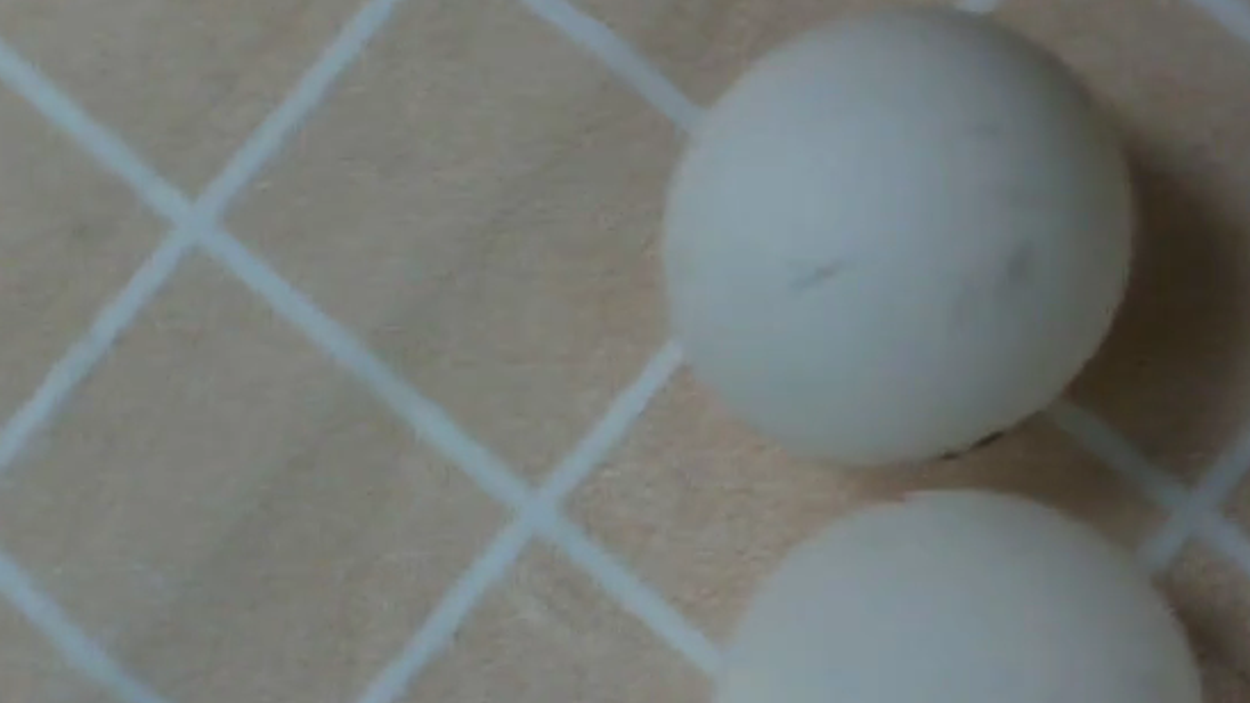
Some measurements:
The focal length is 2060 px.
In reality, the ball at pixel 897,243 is 1.5 inches wide.
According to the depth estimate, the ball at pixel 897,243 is 6.5 inches from the camera.
